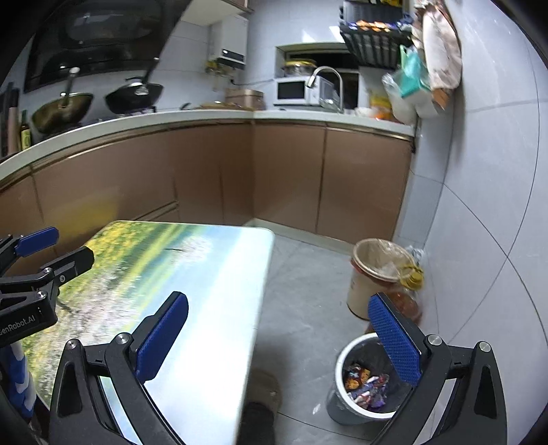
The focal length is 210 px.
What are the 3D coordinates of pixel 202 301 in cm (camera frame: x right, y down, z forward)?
(-12.7, 11.6, 33.2)

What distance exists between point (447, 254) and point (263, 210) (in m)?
1.111

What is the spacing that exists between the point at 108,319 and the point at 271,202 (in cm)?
116.8

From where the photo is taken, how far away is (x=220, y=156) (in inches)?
39.47

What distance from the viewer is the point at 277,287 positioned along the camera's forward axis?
0.999 metres

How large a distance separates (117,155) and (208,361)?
689 mm

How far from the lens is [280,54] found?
1.372 meters

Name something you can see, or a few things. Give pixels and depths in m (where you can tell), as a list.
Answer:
- floor (301, 291): 0.984 m
- grey bin (337, 404)
- worktop (206, 274): 0.393 m

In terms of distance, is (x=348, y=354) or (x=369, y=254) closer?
(x=348, y=354)

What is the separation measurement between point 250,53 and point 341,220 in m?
1.682

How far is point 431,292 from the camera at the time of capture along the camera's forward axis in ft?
1.873

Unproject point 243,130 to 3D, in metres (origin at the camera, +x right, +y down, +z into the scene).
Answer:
(-0.193, -0.583, 1.094)

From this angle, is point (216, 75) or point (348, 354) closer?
point (348, 354)

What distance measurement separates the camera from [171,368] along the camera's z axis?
8.50 inches

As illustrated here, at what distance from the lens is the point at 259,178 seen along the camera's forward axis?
1305 millimetres

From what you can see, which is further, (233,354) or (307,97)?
(307,97)

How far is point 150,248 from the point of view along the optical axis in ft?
1.506

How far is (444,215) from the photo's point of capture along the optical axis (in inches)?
24.32
